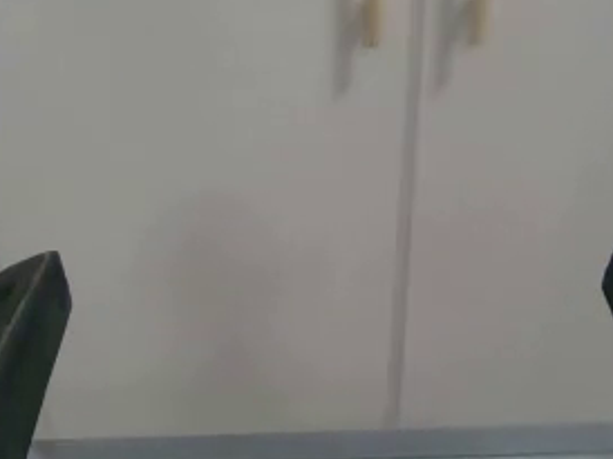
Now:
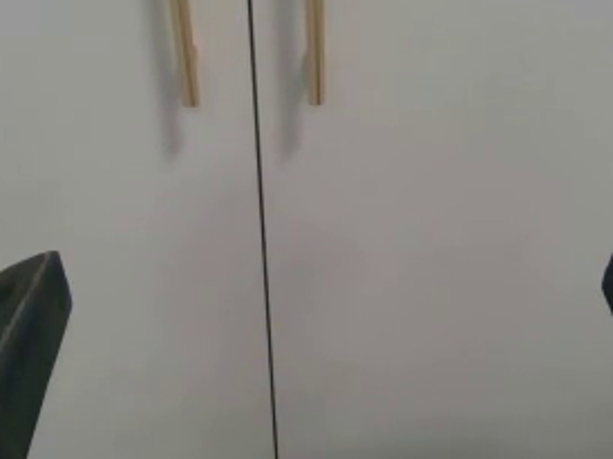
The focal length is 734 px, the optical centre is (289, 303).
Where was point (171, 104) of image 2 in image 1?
[346, 46]
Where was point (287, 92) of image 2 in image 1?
[445, 34]
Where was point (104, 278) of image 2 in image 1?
[267, 201]
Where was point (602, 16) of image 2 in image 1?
out of view
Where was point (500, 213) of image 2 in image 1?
[612, 142]
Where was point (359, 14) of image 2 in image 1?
out of view
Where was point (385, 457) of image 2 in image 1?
[491, 373]
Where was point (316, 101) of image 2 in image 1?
[472, 43]
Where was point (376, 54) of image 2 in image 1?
[523, 1]
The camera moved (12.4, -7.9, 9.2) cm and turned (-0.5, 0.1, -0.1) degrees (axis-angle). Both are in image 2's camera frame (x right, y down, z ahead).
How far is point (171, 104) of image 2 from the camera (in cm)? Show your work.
Same point in image 1: (346, 46)
Lens distortion: small
With the camera's turn undone = (346, 46) rotated by (0.5, -0.1, 0.1) degrees = (345, 39)
Shift in x = 345 − 171 = 174 px
Pixels from centre = 345 − 289 = 56 px
Depth = (focal length × move right − pixels from centre × move ahead) ÷ shift = (734 × 12.4 − 56 × 9.2) ÷ 174 = (9101.6 − 515.2) ÷ 174 = 8586.4 ÷ 174 = 49.3 cm
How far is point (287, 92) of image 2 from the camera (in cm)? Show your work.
Same point in image 1: (445, 34)
Lens distortion: small
With the camera's turn undone = (445, 34) rotated by (0.5, -0.1, 0.1) degrees = (445, 27)
Shift in x = 445 − 287 = 158 px
Pixels from centre = 445 − 289 = 156 px
Depth = (focal length × move right − pixels from centre × move ahead) ÷ shift = (734 × 12.4 − 156 × 9.2) ÷ 158 = (9101.6 − 1435.2) ÷ 158 = 7666.4 ÷ 158 = 48.5 cm
